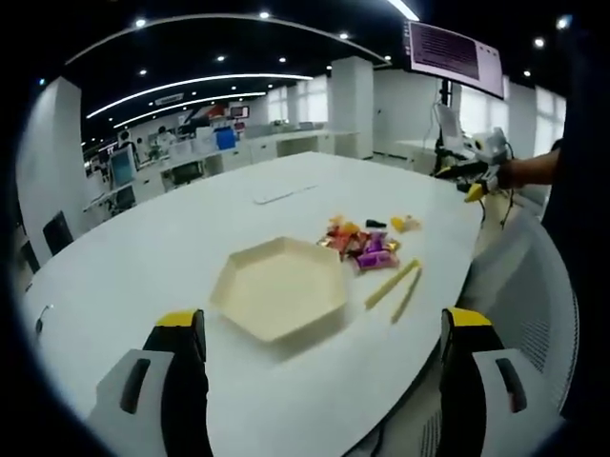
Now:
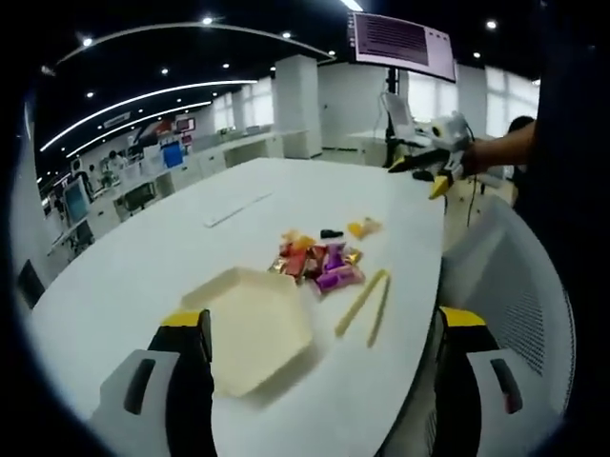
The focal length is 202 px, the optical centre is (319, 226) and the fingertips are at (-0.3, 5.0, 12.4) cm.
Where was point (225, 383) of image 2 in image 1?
[252, 331]
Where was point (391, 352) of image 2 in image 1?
[411, 331]
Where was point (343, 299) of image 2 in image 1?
[377, 278]
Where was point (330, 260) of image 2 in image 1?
[371, 244]
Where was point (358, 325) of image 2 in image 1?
[387, 303]
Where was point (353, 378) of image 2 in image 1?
[373, 347]
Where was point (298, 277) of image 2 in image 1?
[342, 254]
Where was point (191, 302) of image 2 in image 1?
[237, 261]
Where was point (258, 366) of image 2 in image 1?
[287, 320]
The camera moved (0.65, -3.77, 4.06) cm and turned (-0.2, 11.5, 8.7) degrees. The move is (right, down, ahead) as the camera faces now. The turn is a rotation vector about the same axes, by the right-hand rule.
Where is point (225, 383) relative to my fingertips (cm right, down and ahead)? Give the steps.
Same point in image 1: (252, 331)
Lens distortion: too large to triangulate
Estimated depth ~ 17.2 cm
Right of the camera ~ -11.6 cm
Down from the camera ~ 19.4 cm
From the fingertips = (right, down, depth) - fingertips = (-11.6, 19.4, 17.2) - (-0.3, 5.0, 12.4) = (-11.3, 14.4, 4.8) cm
Between the fingers? no
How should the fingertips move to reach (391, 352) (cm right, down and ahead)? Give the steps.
Same point in image 1: (411, 331)
Lens distortion: too large to triangulate
Estimated depth ~ 21.4 cm
Right of the camera ~ 9.5 cm
Down from the camera ~ 16.5 cm
From the fingertips = (right, down, depth) - fingertips = (9.5, 16.5, 21.4) - (-0.3, 5.0, 12.4) = (9.8, 11.5, 9.0) cm
Between the fingers? no
